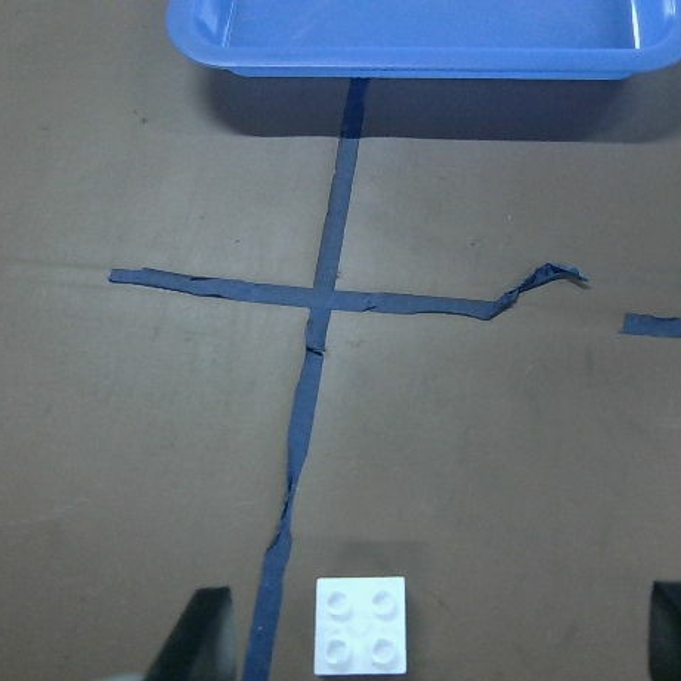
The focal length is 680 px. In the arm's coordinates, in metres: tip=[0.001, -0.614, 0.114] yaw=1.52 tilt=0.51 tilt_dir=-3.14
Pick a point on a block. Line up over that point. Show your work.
Block: pixel (359, 612)
Going straight down, the gripper lands at: (430, 624)
Error right in the image ≈ -0.025 m
Error up in the image ≈ 0.004 m
Image right, in the arm's axes = (cos(yaw), sin(yaw)) = (cos(1.52), sin(1.52)) = (0.051, 0.999)
Image up, in the arm's axes = (-sin(yaw), cos(yaw)) = (-0.999, 0.051)
Move = error right * image right + error up * image up = -0.025 * (0.051, 0.999) + 0.004 * (-0.999, 0.051) = (-0.005, -0.025) m
Target = tip + move = (0.001, -0.614) + (-0.005, -0.025) = (-0.004, -0.639) m
Distance to move = sqrt((-0.005)^2 + (-0.025)^2) = 0.025 m
Already lined up (within 0.02 m)? 0.025 >= 0.02, so no
